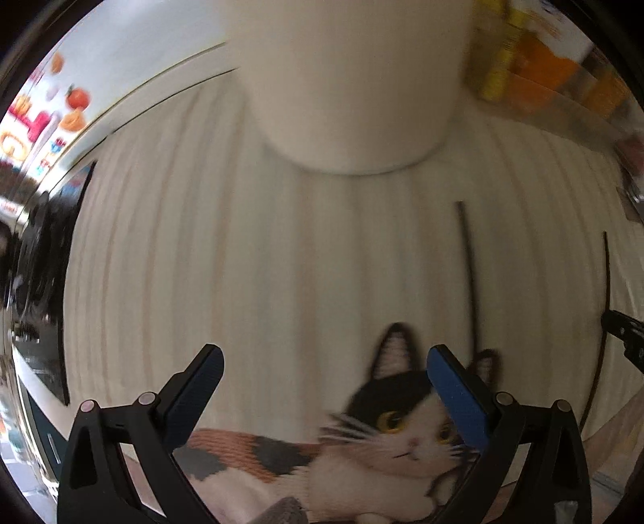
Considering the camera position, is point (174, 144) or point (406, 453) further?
point (174, 144)

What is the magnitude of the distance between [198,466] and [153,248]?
7.13 inches

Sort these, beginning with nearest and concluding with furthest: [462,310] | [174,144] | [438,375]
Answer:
[438,375]
[462,310]
[174,144]

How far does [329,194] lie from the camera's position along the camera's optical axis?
163 mm

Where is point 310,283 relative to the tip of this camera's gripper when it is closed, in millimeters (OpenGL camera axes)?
(-8, 28, -20)

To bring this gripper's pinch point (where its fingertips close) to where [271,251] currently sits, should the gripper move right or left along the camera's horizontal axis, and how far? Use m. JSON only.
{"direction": "left", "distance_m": 0.034}

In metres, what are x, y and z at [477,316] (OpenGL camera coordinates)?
(0.097, -0.027, -0.132)

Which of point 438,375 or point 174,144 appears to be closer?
point 438,375

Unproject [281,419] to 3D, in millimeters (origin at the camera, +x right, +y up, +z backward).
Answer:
(-26, -91, -134)

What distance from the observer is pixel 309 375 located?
0.139m

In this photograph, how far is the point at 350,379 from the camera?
135 millimetres

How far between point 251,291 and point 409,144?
14.1 centimetres

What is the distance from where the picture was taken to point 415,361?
0.133 meters

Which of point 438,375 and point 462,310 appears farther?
point 462,310

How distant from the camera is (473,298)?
135mm

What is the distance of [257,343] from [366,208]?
0.111 m

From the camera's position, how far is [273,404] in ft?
0.449

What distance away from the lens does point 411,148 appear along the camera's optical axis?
144mm

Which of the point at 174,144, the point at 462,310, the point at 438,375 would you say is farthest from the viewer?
the point at 174,144

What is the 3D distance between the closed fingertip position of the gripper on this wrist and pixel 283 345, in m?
0.030

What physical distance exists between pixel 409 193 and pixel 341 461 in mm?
182

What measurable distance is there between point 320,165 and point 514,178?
0.159 m

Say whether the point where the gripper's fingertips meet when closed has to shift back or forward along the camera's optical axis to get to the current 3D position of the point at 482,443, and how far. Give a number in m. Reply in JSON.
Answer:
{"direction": "back", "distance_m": 0.079}

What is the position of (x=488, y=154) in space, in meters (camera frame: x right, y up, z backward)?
(0.136, 0.098, -0.154)

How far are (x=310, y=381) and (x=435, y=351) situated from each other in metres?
0.077

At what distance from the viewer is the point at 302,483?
11.9 cm

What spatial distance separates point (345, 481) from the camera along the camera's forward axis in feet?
0.384
